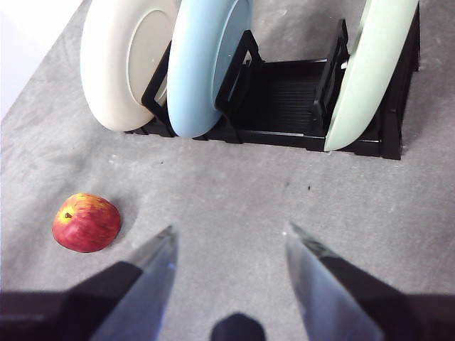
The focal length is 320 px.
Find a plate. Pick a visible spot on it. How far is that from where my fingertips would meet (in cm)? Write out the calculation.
Where the fingertips would meet: at (232, 231), depth ≈ 13.4 cm
Plate: at (126, 35), depth ≈ 36.5 cm
Forward = object depth - fingertip depth = 36.5 - 13.4 = 23.1 cm
Right of the fingertips ≈ -12.0 cm
Down from the fingertips ≈ -17.9 cm
Straight-line distance = √(forward² + right² + down²) = √(23.1² + (-12.0)² + (-17.9)²) = 31.6 cm
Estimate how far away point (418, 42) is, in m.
0.311
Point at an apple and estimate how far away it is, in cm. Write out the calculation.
Position in the image: (86, 225)
Edge pixels: (59, 210), (114, 237)
Span in the image = √((114 - 59)² + (237 - 210)²) = 61 px
True span ≈ 7.4 cm
Depth = focal length × true span / span in the image = 320 × 7.4 / 61 = 38.8 cm
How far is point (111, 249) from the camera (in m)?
0.420
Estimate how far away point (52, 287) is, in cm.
43.6
